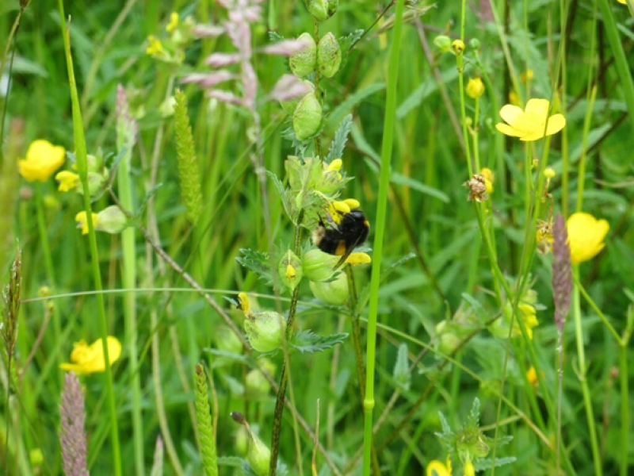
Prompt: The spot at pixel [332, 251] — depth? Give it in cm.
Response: approximately 33.4 centimetres

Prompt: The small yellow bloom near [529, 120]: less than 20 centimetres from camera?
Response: no

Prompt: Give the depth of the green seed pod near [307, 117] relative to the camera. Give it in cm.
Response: approximately 33.2 centimetres

